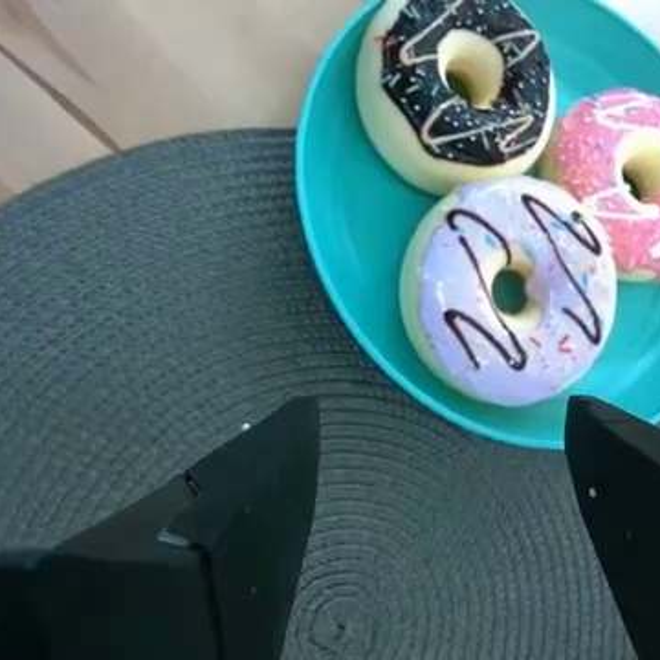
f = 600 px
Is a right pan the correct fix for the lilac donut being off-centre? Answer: yes
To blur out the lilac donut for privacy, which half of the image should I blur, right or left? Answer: right
